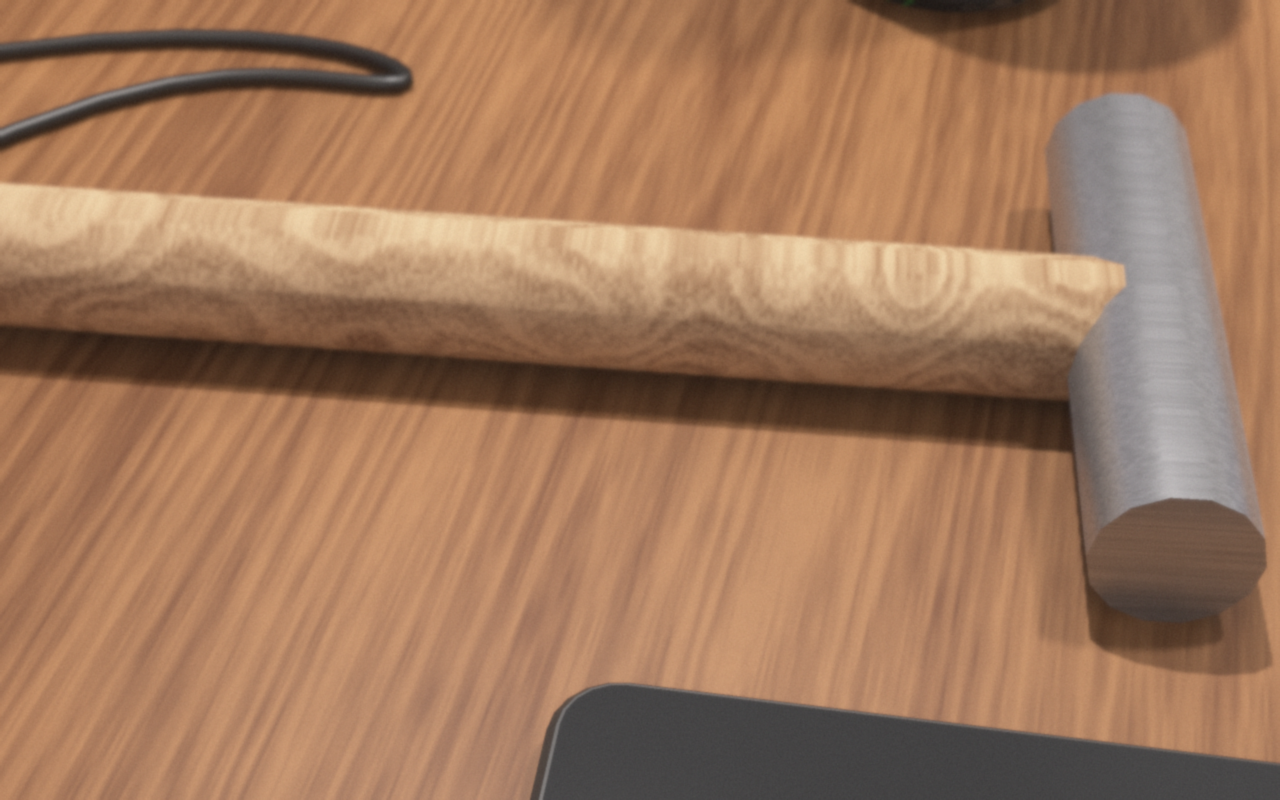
Operator: Give me the direct distance from the spot at column 953, row 754 to the hammer near column 748, row 318.
Robot: A string stretched from the spot at column 953, row 754 to the hammer near column 748, row 318 would measure 8.8 cm.
Operator: Tell me the distance from the camera to the hammer near column 748, row 318.
Robot: The hammer near column 748, row 318 has a depth from the camera of 34.6 cm.
Operator: Find the distance between the spot at column 503, row 229 and the camera.
Robot: The camera's distance to the spot at column 503, row 229 comes out to 35.4 cm.
Operator: Not the pixel distance, the real one: how far is the spot at column 1111, row 371 from the spot at column 617, row 688?
Robot: Measured in 3D, the distance from the spot at column 1111, row 371 to the spot at column 617, row 688 is 9.7 cm.
Operator: Need the closer of the spot at column 1269, row 445 and the spot at column 617, row 688 to the camera.
Robot: Of the spot at column 1269, row 445 and the spot at column 617, row 688, the one in front from the camera's view is the spot at column 617, row 688.
Operator: Which is at less depth: the spot at column 953, row 754 or the spot at column 954, row 352?
Robot: Comparing how far the spot at column 953, row 754 and the spot at column 954, row 352 are from the camera, the nearer is the spot at column 953, row 754.
Operator: Tell me the distance from the camera to the spot at column 1111, row 371.
Robot: The spot at column 1111, row 371 appears at a camera distance of 33.1 cm.
Operator: What's the z-distance of the spot at column 1029, row 226 from the camera?
Robot: The spot at column 1029, row 226 has a depth from the camera of 40.0 cm.
